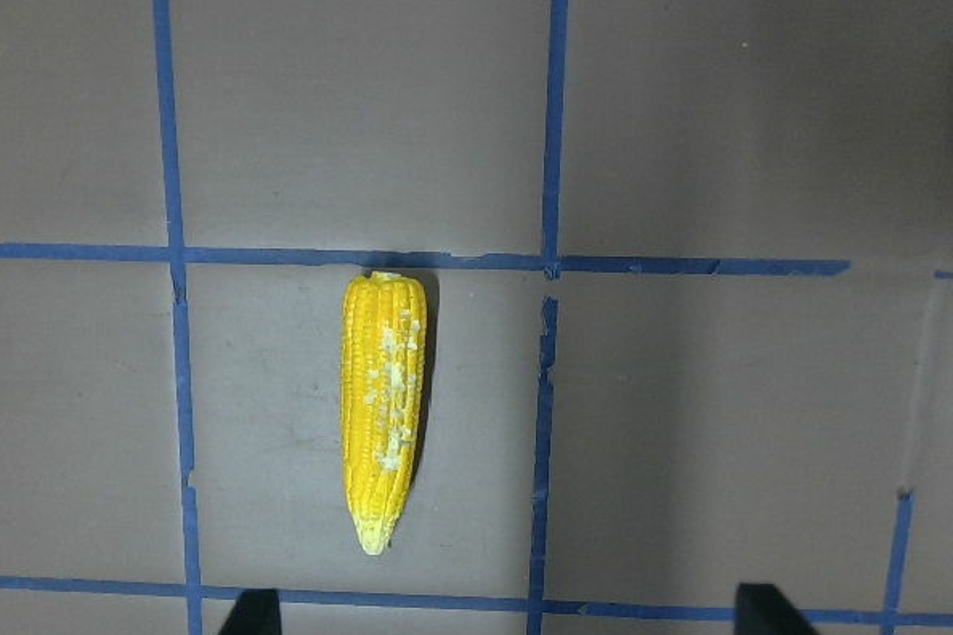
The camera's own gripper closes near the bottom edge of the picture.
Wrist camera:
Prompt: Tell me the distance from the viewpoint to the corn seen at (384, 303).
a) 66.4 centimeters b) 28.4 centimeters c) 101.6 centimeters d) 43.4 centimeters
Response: d

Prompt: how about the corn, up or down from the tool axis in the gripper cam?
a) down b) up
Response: b

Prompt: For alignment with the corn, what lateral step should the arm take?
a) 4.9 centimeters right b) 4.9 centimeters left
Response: b

